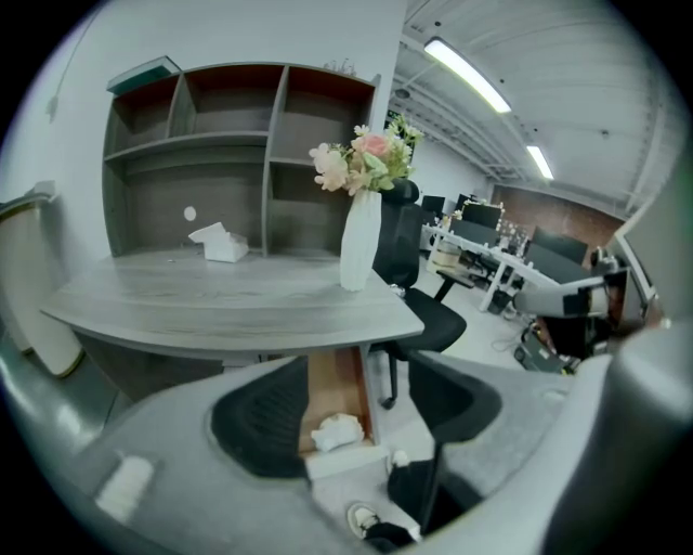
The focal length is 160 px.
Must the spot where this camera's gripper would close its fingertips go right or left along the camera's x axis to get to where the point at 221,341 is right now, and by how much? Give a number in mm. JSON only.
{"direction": "left", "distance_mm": 185}

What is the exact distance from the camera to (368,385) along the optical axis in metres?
0.28

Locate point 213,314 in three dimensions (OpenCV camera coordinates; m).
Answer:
(-0.224, 0.066, 0.214)

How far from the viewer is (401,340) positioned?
1.923ft

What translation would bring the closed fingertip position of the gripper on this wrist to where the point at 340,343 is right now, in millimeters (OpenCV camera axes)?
(-25, 46, 114)

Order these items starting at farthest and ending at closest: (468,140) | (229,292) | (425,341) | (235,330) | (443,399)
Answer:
(468,140) > (425,341) > (229,292) > (235,330) > (443,399)

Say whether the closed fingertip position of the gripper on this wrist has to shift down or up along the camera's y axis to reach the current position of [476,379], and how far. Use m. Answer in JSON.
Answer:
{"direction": "up", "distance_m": 0.020}

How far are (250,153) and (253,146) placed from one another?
0.02 m

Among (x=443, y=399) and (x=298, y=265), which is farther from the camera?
(x=298, y=265)

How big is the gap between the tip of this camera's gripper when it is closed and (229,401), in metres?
0.09

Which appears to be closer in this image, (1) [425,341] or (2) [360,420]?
(2) [360,420]

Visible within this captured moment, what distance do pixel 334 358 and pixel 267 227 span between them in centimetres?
40.0

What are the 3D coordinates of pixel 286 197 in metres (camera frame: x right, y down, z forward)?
(-0.220, -0.255, 0.492)

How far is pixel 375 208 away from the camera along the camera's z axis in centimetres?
29.6

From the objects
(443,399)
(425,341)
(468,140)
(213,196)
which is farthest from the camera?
(468,140)

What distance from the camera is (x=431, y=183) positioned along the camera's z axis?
3071 millimetres

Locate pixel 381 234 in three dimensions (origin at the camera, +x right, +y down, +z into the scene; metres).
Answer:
(0.164, -0.224, 0.896)

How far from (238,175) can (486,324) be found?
91.02 inches

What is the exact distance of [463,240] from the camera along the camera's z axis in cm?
192.2

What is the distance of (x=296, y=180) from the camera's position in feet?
1.56

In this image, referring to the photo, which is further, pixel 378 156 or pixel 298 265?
pixel 298 265

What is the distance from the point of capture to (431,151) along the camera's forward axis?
9.069ft

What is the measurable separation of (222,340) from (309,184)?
0.50 meters

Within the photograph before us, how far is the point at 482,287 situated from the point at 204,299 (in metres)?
3.41

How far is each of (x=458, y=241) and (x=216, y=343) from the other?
2579mm

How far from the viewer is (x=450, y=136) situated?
241.3cm

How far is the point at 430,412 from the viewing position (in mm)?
62
